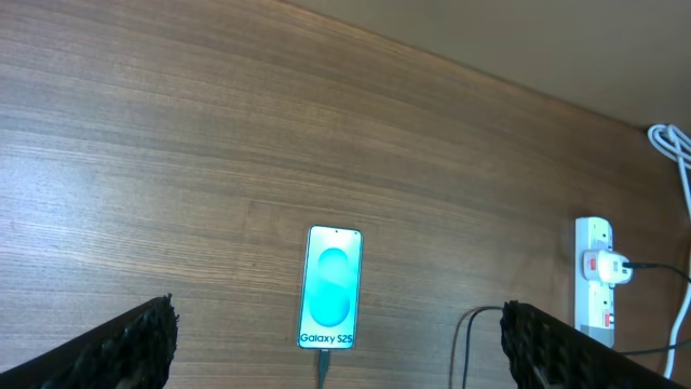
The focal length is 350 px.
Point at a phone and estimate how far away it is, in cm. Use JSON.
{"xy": [335, 242], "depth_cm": 44.2}
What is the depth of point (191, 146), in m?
0.41
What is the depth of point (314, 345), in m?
0.41
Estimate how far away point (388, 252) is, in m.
0.47
